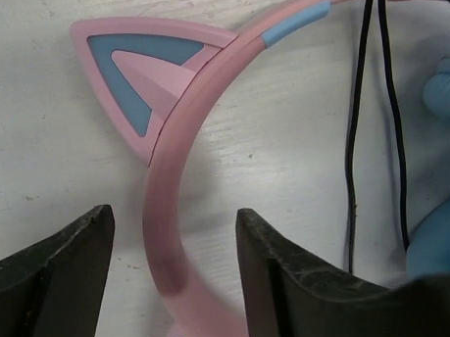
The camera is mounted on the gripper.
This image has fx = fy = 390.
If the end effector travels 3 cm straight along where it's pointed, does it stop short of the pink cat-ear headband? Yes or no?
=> No
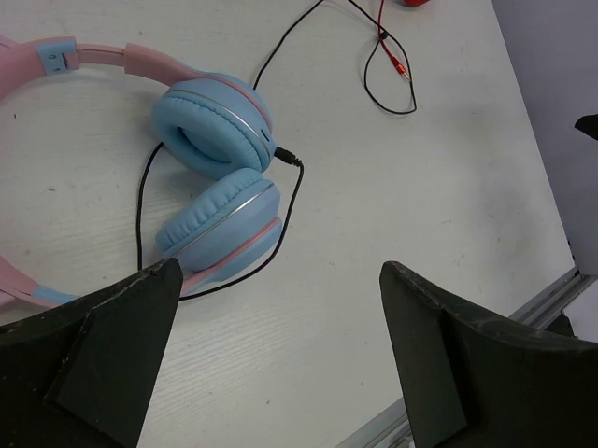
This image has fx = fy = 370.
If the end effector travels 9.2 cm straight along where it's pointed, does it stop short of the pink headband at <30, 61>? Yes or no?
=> Yes
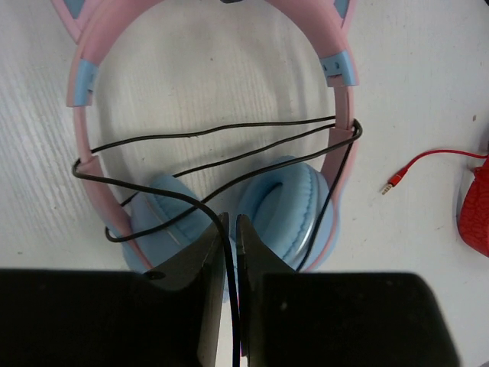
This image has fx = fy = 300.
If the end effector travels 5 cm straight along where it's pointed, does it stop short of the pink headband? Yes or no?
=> Yes
